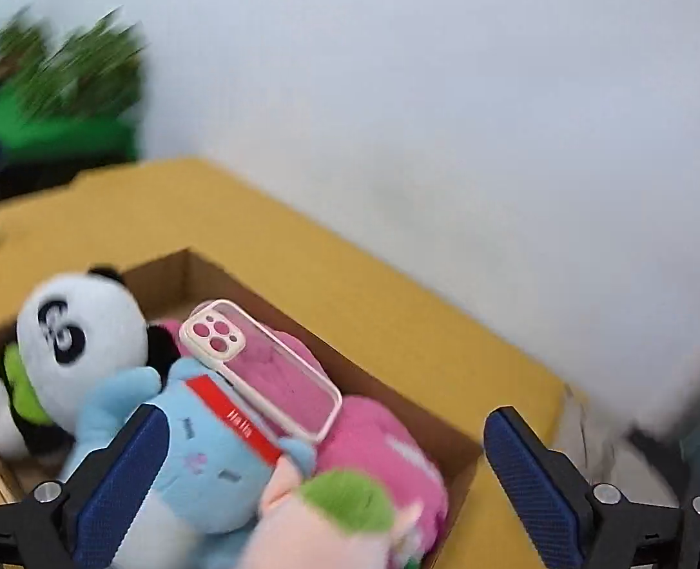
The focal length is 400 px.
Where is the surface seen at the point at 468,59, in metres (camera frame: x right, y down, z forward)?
(0.225, -0.417, 0.627)

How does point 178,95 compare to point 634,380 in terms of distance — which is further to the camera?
point 178,95

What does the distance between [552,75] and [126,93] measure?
117.2 centimetres

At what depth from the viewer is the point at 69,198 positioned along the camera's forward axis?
652 mm

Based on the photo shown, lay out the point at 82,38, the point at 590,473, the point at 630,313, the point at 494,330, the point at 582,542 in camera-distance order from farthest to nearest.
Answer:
the point at 82,38 > the point at 494,330 > the point at 630,313 > the point at 590,473 > the point at 582,542

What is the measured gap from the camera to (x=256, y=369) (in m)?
0.339

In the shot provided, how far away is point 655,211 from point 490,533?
598 mm

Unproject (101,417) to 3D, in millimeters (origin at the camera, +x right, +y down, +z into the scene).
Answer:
(-190, 102, 248)

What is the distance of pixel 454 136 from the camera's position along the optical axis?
69.8 centimetres

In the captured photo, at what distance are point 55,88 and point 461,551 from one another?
152.5 centimetres

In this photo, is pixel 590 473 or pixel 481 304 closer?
pixel 590 473

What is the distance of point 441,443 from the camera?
1.336ft

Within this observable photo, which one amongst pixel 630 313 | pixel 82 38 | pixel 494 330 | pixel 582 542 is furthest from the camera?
pixel 82 38

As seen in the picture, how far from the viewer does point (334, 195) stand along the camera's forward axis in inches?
34.03

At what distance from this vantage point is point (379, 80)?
72.4 centimetres

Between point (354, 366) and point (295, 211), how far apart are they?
57.9cm

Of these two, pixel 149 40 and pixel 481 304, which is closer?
pixel 481 304

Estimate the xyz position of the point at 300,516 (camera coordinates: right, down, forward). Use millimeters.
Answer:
(-29, 145, 215)

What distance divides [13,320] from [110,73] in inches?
38.63

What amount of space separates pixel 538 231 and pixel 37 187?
1357 millimetres

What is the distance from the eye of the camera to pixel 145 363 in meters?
0.328

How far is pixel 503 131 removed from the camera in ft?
2.131

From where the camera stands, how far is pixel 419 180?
2.496 feet
